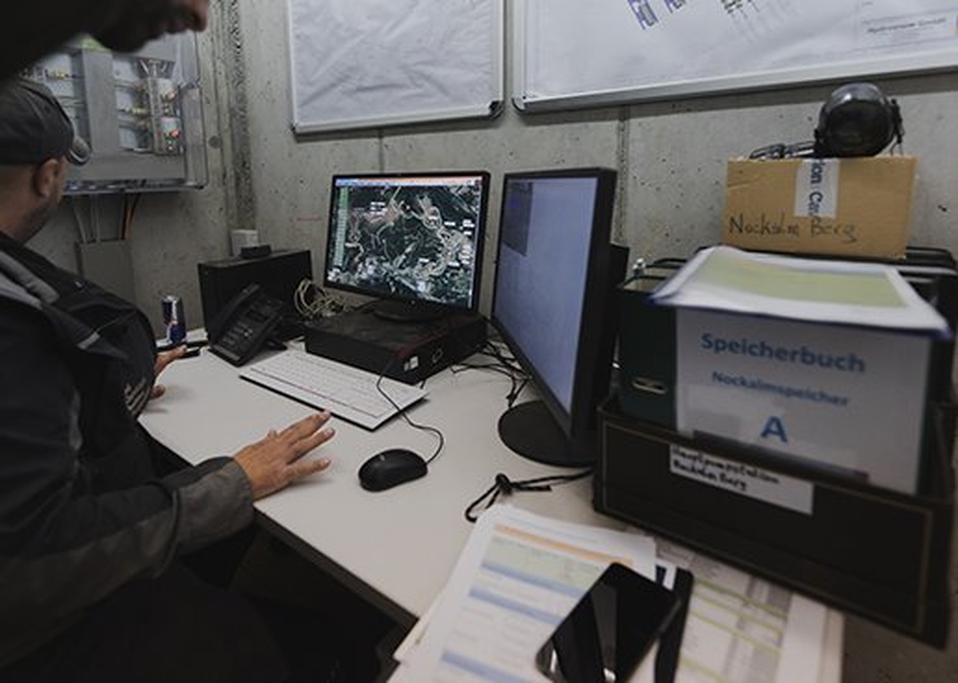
From the lens, the computer monitor located at 559,307 is about 93 cm away.
The white keyboard located at 333,386 lies at a distance from the electrical panel box located at 132,114 of about 101 cm.
The distance from the camera to the computer tower located at 396,342 is 134 cm.
Of the cardboard box located at 791,518 and the electrical panel box located at 132,114, nearest the camera position is the cardboard box.
From where the picture was taken, the printed document located at 801,292 is about 72 cm away.
The depth of the spot at 660,19 is 123 cm.
Checking the white keyboard located at 333,386 against the spot at 294,162, the farther from the camera turns out to be the spot at 294,162.
